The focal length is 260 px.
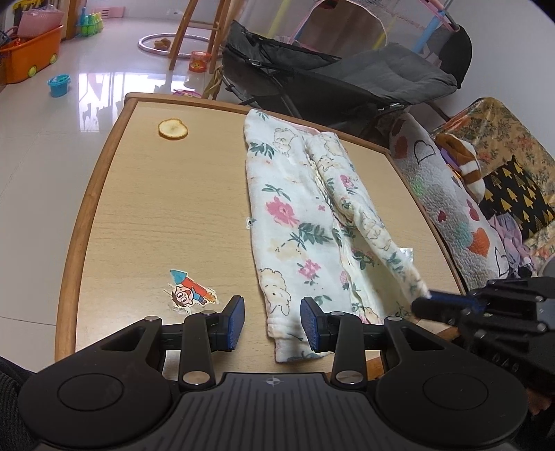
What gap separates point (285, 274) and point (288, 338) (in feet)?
0.169

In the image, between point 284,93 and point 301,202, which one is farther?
point 284,93

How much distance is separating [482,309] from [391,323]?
116mm

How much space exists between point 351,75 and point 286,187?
1.021m

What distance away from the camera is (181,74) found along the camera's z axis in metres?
1.395

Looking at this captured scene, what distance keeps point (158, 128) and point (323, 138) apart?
0.227 meters

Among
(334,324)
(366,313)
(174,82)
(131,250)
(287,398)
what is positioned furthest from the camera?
(174,82)

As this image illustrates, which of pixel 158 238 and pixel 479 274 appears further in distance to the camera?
pixel 479 274

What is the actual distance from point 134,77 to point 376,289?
1715 mm

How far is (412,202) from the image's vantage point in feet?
1.383

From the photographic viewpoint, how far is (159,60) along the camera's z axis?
143.8cm

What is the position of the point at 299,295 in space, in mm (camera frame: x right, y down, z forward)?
(18, 42, 202)

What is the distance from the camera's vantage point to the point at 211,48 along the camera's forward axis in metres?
1.530

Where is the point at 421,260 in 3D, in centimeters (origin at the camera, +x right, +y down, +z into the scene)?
(20.6, 2.6, 33.0)

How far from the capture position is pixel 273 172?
0.266 m

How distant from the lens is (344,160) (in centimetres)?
33.9

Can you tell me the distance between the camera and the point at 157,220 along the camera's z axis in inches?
8.27

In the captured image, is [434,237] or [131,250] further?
[434,237]

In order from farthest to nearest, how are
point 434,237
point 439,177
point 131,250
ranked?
point 439,177, point 434,237, point 131,250

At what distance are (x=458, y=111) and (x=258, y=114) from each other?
1.622 metres

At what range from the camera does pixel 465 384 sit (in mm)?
49

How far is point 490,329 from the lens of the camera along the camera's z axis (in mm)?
118

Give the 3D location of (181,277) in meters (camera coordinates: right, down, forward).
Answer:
(-0.072, 0.027, 0.191)
